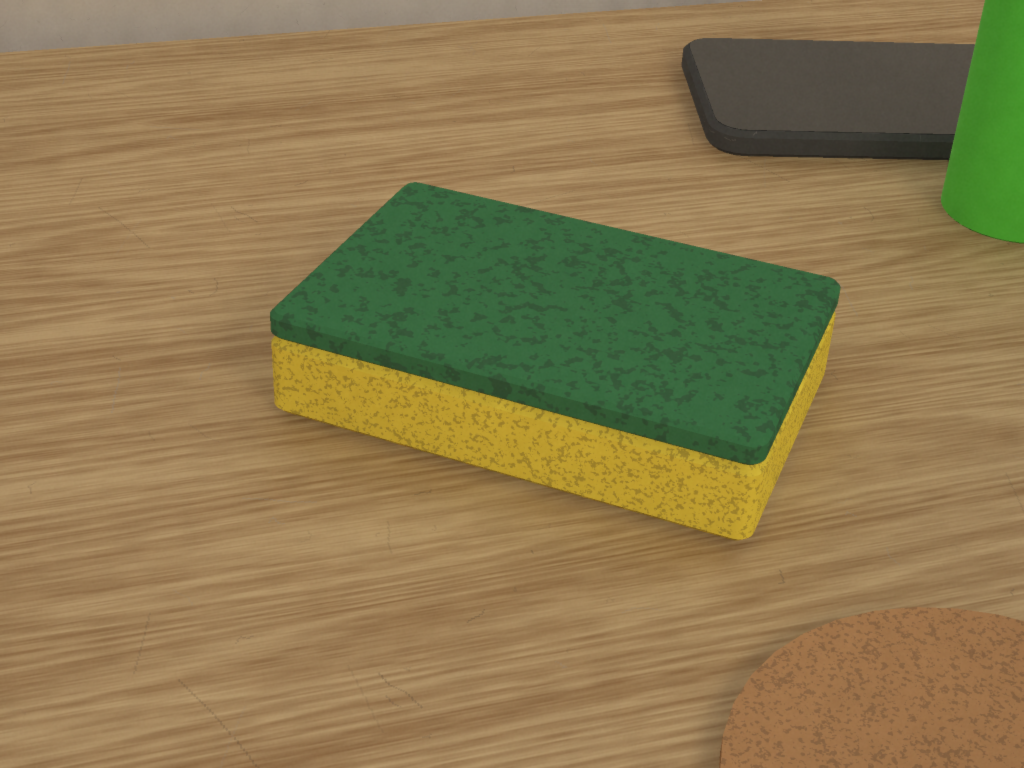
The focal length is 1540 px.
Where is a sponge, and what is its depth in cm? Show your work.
Location: (561, 354)
Edge pixels: (310, 274), (805, 415)
Size in pixels = sqrt((805 - 310)**2 + (415 - 274)**2) = 515 px
True size ~ 11.1 cm
Depth = focal length * true size / size in pixels = 1540 * 11.1 / 515 = 33.2 cm
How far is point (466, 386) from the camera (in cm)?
31.0
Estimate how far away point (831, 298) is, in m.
0.337
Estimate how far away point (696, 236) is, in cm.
41.1
